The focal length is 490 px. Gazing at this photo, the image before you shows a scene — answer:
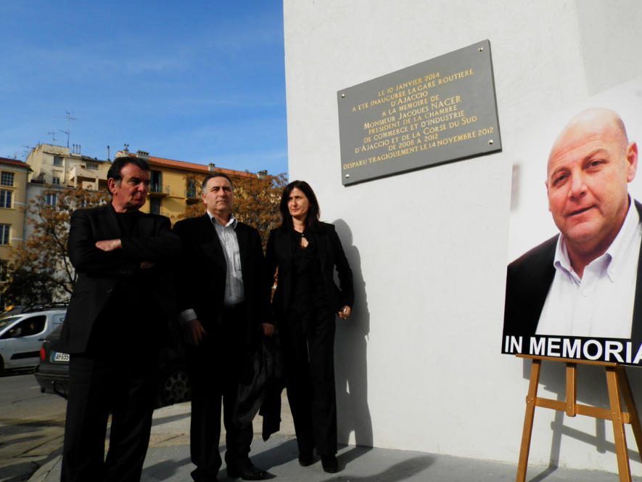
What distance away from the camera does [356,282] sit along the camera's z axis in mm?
3802

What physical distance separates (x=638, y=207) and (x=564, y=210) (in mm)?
366

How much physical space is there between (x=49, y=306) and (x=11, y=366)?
1989mm

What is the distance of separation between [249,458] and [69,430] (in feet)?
4.34

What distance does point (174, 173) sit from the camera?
46.7 meters

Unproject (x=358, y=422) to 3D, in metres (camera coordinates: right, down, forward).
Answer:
(0.29, 1.36, 3.68)

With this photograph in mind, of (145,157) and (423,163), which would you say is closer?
(423,163)

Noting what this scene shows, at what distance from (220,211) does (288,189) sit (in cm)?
56

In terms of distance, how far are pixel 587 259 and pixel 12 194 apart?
147 ft

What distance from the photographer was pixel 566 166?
2.57m

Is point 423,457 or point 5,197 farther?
point 5,197

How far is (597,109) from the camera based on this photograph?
2.50 m

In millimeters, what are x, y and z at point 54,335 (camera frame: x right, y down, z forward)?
(-4176, 1478, 7711)

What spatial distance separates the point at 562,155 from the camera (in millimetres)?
2611

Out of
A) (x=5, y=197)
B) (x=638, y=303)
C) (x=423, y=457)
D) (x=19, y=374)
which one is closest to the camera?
(x=638, y=303)

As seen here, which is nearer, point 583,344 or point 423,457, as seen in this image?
point 583,344

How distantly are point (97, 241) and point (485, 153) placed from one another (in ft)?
7.95

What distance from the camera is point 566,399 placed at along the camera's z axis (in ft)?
7.76

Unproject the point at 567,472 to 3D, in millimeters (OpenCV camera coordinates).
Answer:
(1378, 1290, 2705)

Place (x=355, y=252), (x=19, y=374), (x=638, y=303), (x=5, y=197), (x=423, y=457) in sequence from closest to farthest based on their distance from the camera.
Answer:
1. (x=638, y=303)
2. (x=423, y=457)
3. (x=355, y=252)
4. (x=19, y=374)
5. (x=5, y=197)

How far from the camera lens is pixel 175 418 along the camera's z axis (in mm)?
5380

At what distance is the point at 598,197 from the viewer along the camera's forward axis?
94.8 inches

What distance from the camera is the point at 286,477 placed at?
3.07 meters
